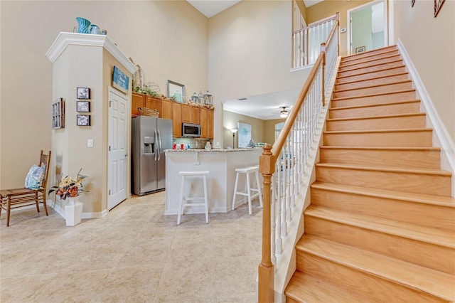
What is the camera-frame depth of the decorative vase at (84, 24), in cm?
299.2
